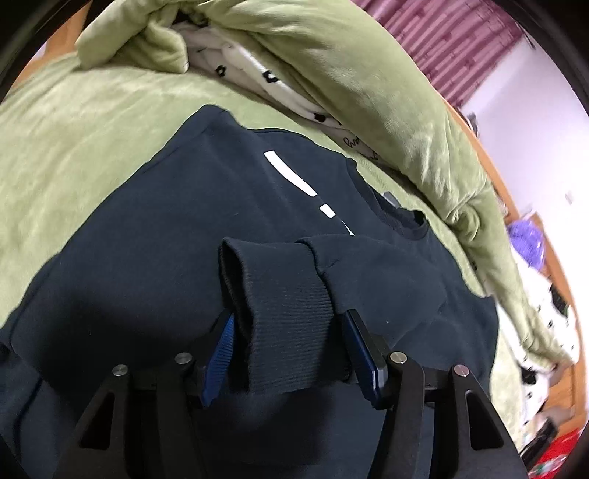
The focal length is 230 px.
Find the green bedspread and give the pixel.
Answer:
(74,147)

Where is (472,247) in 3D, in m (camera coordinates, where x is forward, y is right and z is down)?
(0.421, 0.440, -0.023)

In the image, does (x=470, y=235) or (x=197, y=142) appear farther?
(x=470, y=235)

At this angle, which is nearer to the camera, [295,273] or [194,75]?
[295,273]

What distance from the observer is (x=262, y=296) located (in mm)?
107

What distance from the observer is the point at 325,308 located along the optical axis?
117 mm

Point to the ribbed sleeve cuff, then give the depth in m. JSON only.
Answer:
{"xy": [279, 279], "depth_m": 0.115}

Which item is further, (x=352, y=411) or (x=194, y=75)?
(x=194, y=75)

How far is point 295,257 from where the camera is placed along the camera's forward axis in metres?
0.126

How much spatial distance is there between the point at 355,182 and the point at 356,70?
0.171 meters

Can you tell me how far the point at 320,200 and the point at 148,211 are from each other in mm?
136

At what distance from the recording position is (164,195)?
12.0 cm

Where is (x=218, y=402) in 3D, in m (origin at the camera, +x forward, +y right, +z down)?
(0.090, -0.035, 0.071)

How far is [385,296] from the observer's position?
0.150m

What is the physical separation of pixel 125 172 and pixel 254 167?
10.7 centimetres

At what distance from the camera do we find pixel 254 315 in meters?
0.102

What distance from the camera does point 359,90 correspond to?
244 mm

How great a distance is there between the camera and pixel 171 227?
0.114 metres

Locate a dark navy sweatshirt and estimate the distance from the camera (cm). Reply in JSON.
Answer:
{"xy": [176, 235], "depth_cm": 11.3}

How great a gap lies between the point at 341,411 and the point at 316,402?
0.070ft
